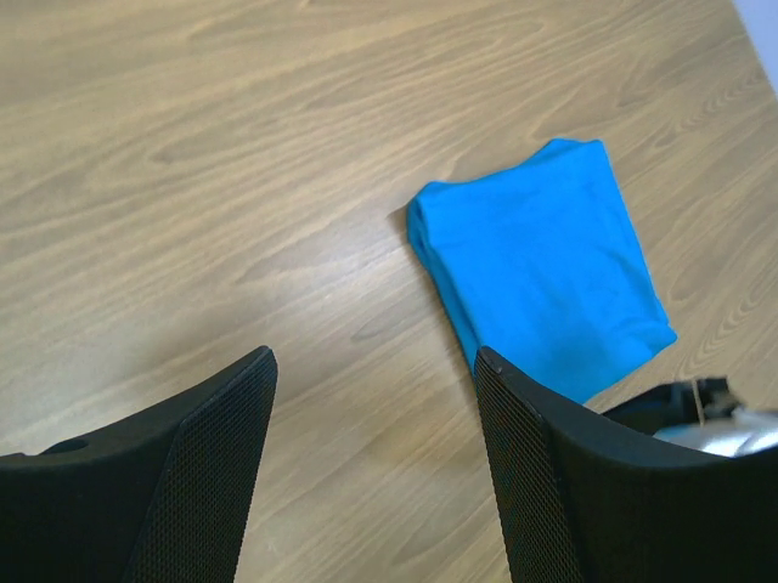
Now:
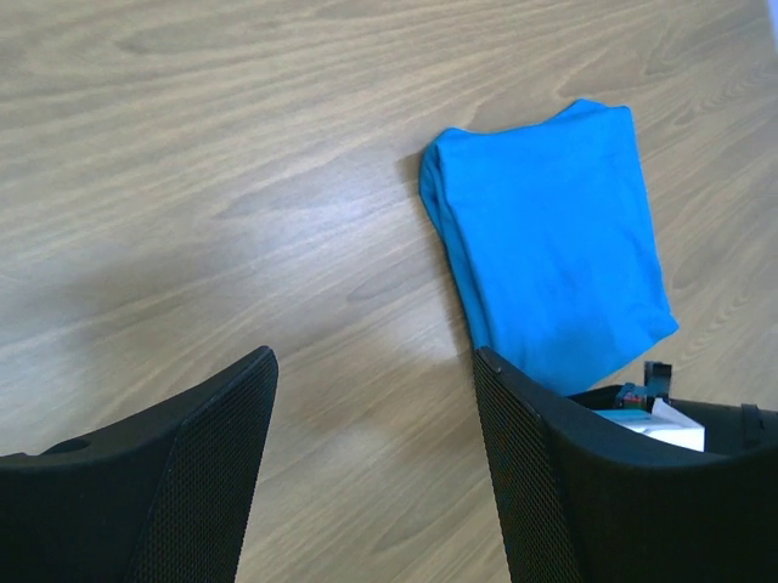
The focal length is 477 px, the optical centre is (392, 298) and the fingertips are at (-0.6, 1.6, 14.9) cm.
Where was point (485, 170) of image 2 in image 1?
[464, 215]
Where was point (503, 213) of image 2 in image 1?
[485, 249]
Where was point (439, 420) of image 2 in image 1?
[445, 441]
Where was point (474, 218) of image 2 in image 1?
[458, 256]
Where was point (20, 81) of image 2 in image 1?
[83, 197]
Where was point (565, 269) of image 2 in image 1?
[552, 292]
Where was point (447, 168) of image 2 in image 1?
[428, 217]
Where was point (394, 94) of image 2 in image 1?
[379, 161]
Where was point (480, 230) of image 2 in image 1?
[465, 267]
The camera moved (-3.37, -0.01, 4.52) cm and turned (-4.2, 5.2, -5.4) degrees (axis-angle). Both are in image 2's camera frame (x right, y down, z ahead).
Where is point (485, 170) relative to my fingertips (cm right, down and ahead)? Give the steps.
Same point in image 1: (464, 215)
Lens distortion: small
With the camera's turn undone = (464, 215) rotated by (4.2, -5.2, 5.4) degrees = (430, 185)
Shift in x = 430 − 485 = -55 px
Pixels from centre = 430 − 392 = 38 px
Depth = (focal length × move right − pixels from centre × move ahead) / shift = (477 × (-3.37) − 38 × 4.52) / (-55) = (-1607.49 − 171.76) / (-55) = -1779.25 / (-55) = 32.4 cm
Right of the camera = (x − centre x) × depth / focal length = (485 − 392) × 32.4 / 477 = 6.3 cm
Down from the camera = (y − centre y) × depth / focal length = (170 − 298) × 32.4 / 477 = -8.7 cm
From the fingertips = (right, down, depth) − fingertips = (6.3, -8.7, 32.4) − (-0.6, 1.6, 14.9) = (6.9, -10.3, 17.5) cm
Would closing now pinch that exact spot? no
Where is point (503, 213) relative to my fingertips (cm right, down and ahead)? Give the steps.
Same point in image 1: (485, 249)
Lens distortion: small
With the camera's turn undone = (485, 249) rotated by (4.2, -5.2, 5.4) degrees = (447, 221)
Shift in x = 447 − 503 = -56 px
Pixels from centre = 447 − 392 = 55 px
Depth = (focal length × move right − pixels from centre × move ahead) / shift = (477 × (-3.37) − 55 × 4.52) / (-56) = (-1607.49 − 248.6) / (-56) = -1856.09 / (-56) = 33.1 cm
Right of the camera = (x − centre x) × depth / focal length = (503 − 392) × 33.1 / 477 = 7.7 cm
Down from the camera = (y − centre y) × depth / focal length = (213 − 298) × 33.1 / 477 = -5.9 cm
From the fingertips = (right, down, depth) − fingertips = (7.7, -5.9, 33.1) − (-0.6, 1.6, 14.9) = (8.3, -7.5, 18.2) cm
Would closing now pinch that exact spot? no
